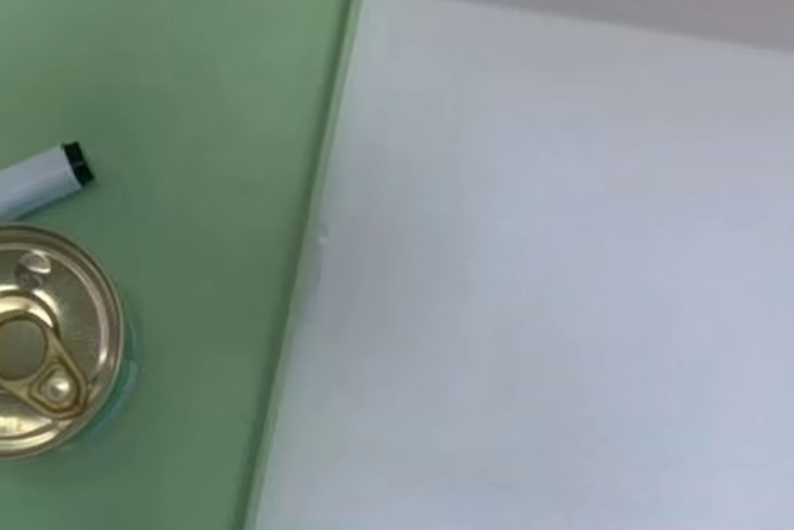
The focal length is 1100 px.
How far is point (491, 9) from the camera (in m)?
0.36
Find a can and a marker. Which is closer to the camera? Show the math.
Can: at (34, 361), depth ≈ 30.5 cm
Marker: at (43, 180), depth ≈ 33.7 cm
Comparison: 30.5 < 33.7
Answer: can
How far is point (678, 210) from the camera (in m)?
0.34
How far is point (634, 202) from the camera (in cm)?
34.3
